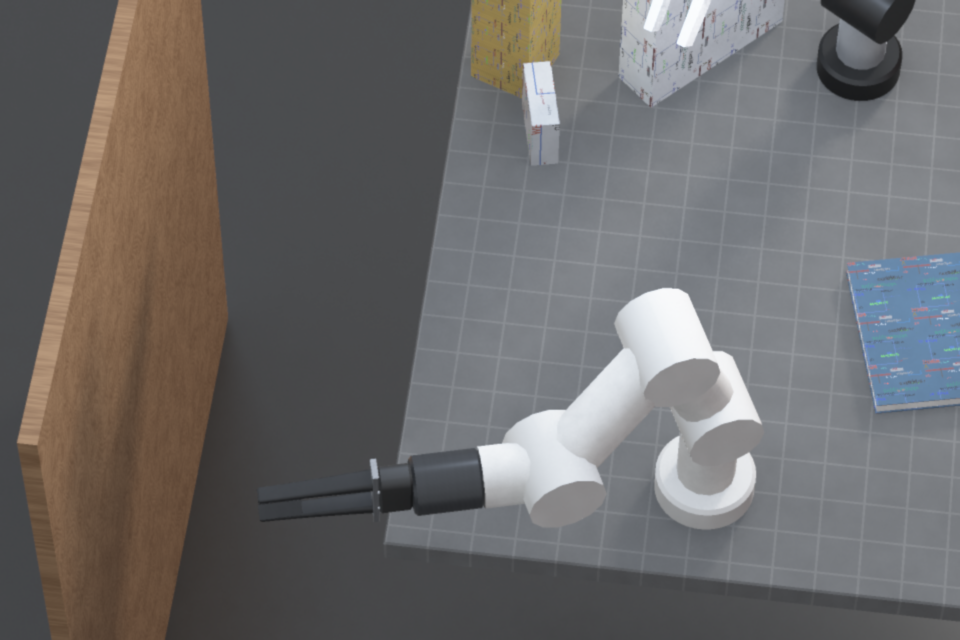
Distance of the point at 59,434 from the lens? 12.6 feet
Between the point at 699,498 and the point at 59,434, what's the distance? 2.1 feet
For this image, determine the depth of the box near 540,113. 13.2 feet
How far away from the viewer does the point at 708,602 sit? 15.7 feet
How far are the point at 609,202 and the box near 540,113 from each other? 0.4 feet
